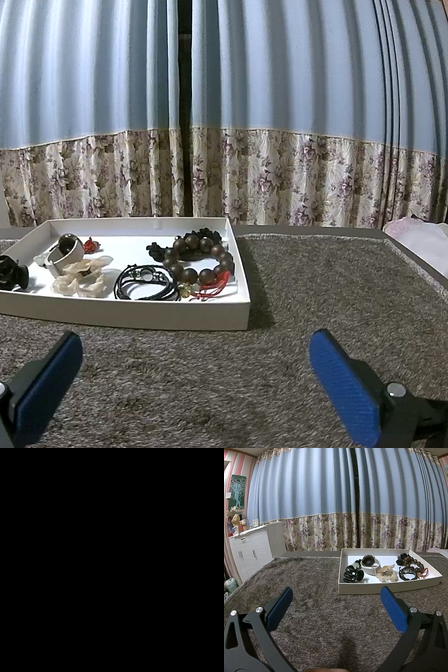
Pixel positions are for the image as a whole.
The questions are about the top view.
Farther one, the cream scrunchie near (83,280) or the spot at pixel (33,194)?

The spot at pixel (33,194).

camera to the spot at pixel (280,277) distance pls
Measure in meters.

About 0.350 meters.

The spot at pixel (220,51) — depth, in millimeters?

About 1334 millimeters.

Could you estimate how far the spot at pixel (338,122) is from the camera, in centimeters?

About 147.9 centimeters.

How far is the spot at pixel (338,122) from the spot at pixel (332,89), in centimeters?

About 20.0 centimeters.

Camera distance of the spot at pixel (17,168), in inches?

About 55.3 inches.

